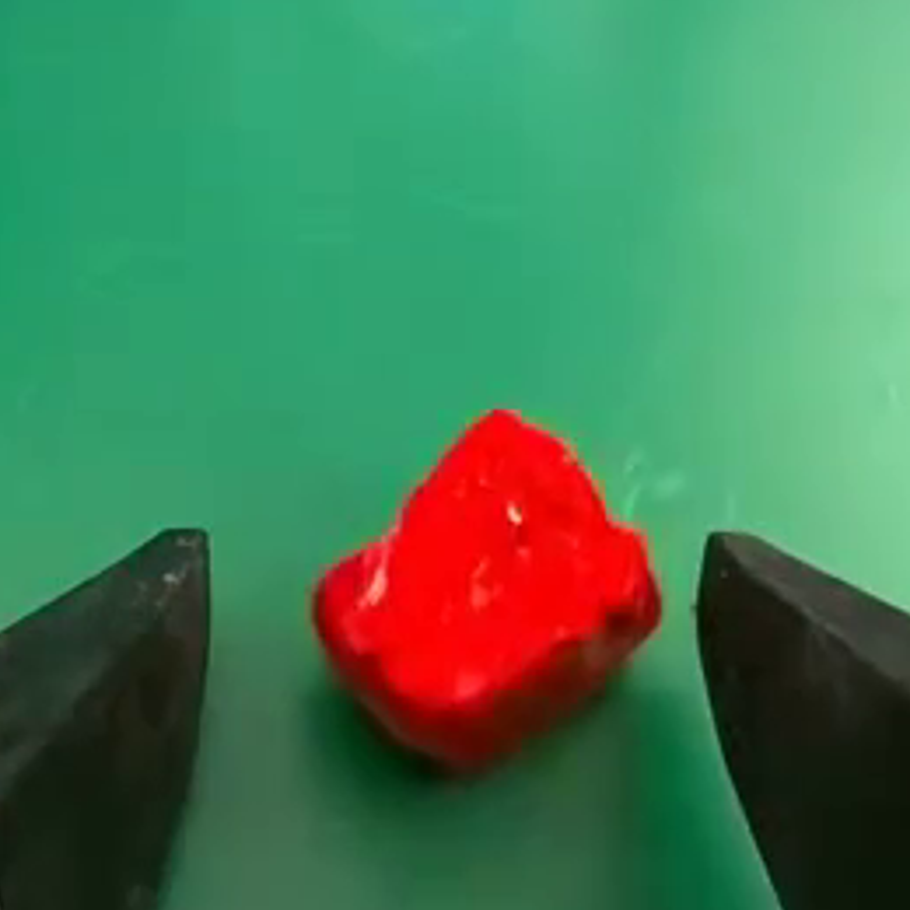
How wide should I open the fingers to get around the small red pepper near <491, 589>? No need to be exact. 3 cm
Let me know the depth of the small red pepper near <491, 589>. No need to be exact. 10 cm
